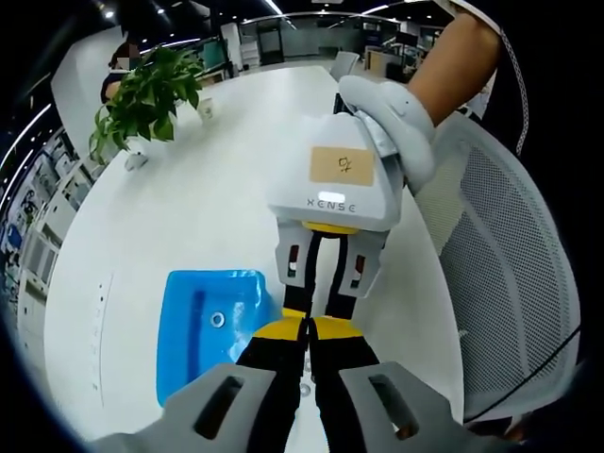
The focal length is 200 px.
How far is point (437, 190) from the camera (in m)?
0.285
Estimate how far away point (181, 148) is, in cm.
48.1
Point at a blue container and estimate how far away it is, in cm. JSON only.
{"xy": [212, 309], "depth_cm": 21.2}
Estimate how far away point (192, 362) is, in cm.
16.9
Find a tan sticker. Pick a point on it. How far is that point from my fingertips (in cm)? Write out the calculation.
Where the fingertips would meet: at (310, 320), depth: about 11.6 cm
Tan sticker: at (344, 165), depth: about 7.3 cm
Forward = object depth - fingertip depth = 7.3 - 11.6 = -4.3 cm
Right of the fingertips: about 1.2 cm
Down from the fingertips: about -8.2 cm
Straight-line distance = sqrt(forward^2 + right^2 + down^2) = sqrt((-4.3)^2 + 1.2^2 + (-8.2)^2) = 9.3 cm
